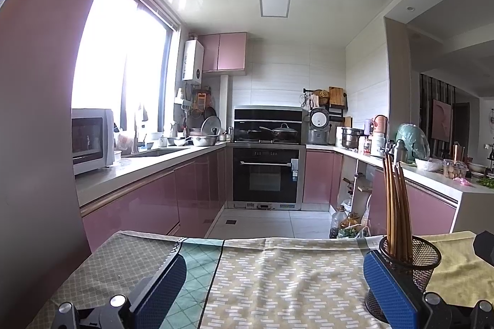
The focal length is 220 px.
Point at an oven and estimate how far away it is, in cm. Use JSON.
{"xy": [267, 171], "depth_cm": 253.2}
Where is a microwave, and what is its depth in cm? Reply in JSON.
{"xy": [92, 125], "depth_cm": 59.5}
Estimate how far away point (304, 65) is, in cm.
270.2
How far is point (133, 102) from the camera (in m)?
1.551
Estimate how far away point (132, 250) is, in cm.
35.3
